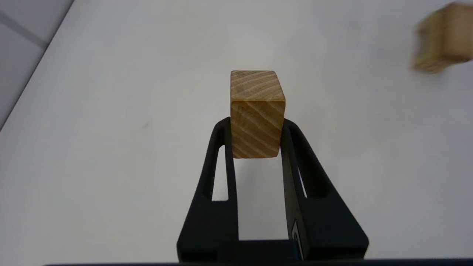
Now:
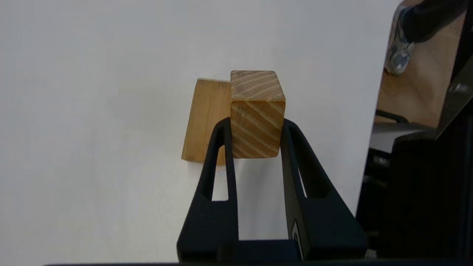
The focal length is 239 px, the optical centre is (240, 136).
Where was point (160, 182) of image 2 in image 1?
[392, 82]
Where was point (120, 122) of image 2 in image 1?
[362, 41]
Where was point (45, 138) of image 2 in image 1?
[312, 47]
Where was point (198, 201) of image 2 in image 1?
on the gripper
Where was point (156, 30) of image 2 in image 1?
out of view
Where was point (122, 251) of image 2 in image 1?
[371, 123]
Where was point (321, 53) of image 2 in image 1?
out of view
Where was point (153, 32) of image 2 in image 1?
out of view
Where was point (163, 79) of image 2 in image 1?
[389, 15]
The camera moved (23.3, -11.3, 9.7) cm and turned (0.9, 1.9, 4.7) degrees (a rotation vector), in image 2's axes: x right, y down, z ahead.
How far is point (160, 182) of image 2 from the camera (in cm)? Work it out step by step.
Match in image 1: (392, 82)
Lens distortion: small
Corrected for the turn = (392, 82) rotated by (-0.9, -1.9, -4.7) degrees = (376, 75)
Shift in x = 376 - 160 = 216 px
Pixels from centre = 376 - 240 = 136 px
Depth = (focal length * move right - pixels from centre * move ahead) / shift = (239 * 23.3 - 136 * 9.7) / 216 = (5568.7 - 1319.2) / 216 = 4249.5 / 216 = 19.7 cm
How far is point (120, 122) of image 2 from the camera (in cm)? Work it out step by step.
Match in image 1: (362, 41)
Lens distortion: small
Corrected for the turn = (362, 41) rotated by (-0.9, -1.9, -4.7) degrees = (344, 38)
Shift in x = 344 - 120 = 224 px
Pixels from centre = 344 - 240 = 104 px
Depth = (focal length * move right - pixels from centre * move ahead) / shift = (239 * 23.3 - 104 * 9.7) / 224 = (5568.7 - 1008.8) / 224 = 4559.9 / 224 = 20.4 cm
